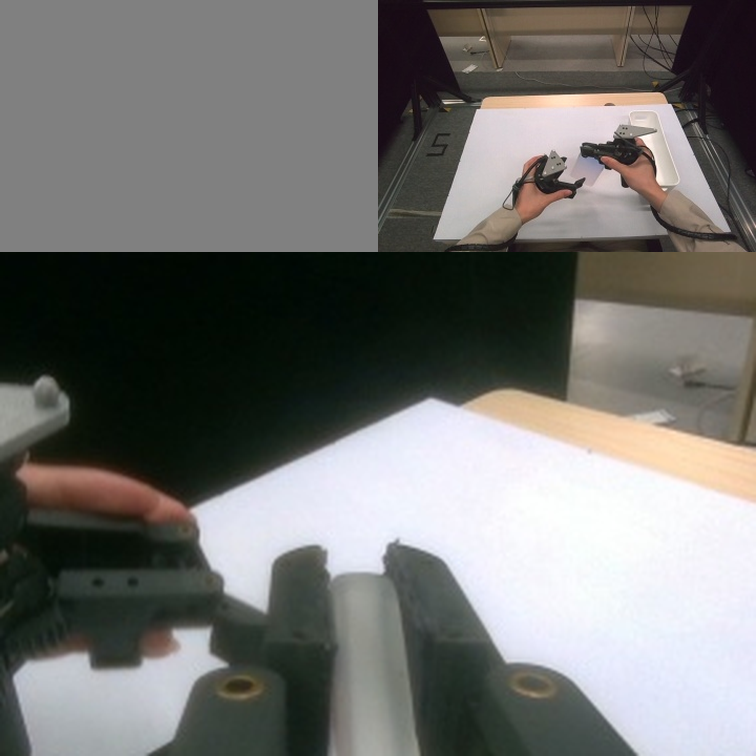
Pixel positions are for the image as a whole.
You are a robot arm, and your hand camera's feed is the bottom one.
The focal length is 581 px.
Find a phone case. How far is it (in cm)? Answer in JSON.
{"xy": [373, 725], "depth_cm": 7.7}
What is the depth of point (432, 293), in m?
1.149
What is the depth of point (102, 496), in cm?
19.4
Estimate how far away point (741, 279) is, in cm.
135.0
